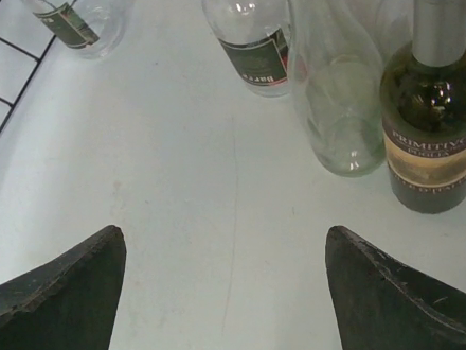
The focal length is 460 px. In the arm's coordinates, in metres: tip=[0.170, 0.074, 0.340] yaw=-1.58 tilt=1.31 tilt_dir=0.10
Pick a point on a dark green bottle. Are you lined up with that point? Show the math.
Dark green bottle: at (434, 107)
Where the gripper would land, going straight down: (354, 327)
Gap right in the image ≈ 0.086 m
Gap up in the image ≈ 0.115 m
Image right, in the arm's axes = (cos(yaw), sin(yaw)) = (cos(-1.58), sin(-1.58)) = (-0.009, -1.000)
Image up, in the arm's axes = (-sin(yaw), cos(yaw)) = (1.000, -0.009)
Move = gap right × image right + gap up × image up = 0.086 × (-0.009, -1.000) + 0.115 × (1.000, -0.009) = (0.114, -0.087) m
New position = tip + move = (0.170, 0.074) + (0.114, -0.087) = (0.284, -0.013) m
Length of the move = √(0.114² + (-0.087)²) = 0.143 m
Lined up (within 0.02 m)? 0.143 ≥ 0.02, so no
